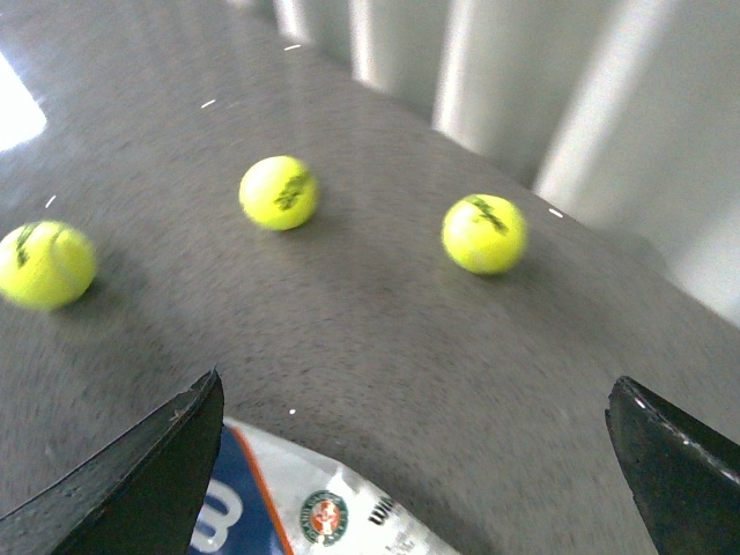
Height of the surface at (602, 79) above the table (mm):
137
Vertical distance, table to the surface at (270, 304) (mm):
0
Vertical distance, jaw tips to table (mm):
247
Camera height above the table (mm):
343
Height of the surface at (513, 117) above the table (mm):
38
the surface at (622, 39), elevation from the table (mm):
172
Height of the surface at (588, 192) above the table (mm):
22
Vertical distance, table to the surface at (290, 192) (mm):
50
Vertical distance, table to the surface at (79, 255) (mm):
46
